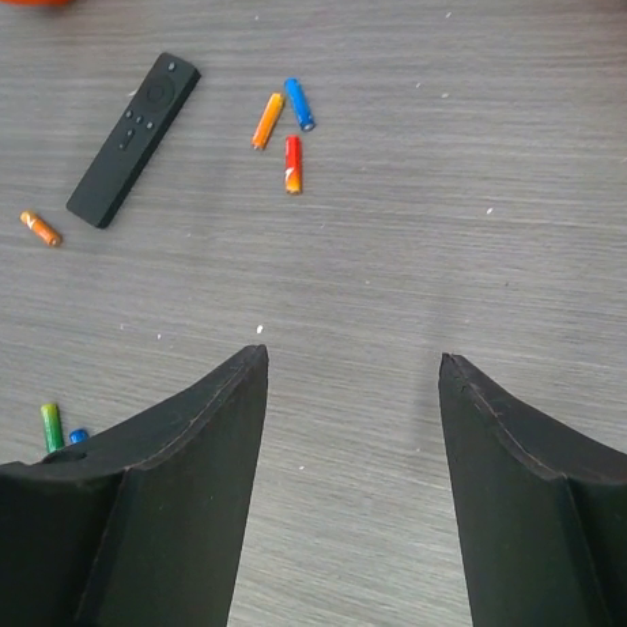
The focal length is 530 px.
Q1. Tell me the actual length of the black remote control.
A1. Measured along its longest side, the black remote control is about 149 millimetres.

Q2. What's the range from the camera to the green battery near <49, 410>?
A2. In this image, the depth of the green battery near <49, 410> is roughly 390 millimetres.

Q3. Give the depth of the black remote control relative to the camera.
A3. In this image, the depth of the black remote control is roughly 415 millimetres.

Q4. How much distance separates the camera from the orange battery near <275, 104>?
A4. The orange battery near <275, 104> is at a depth of 390 millimetres.

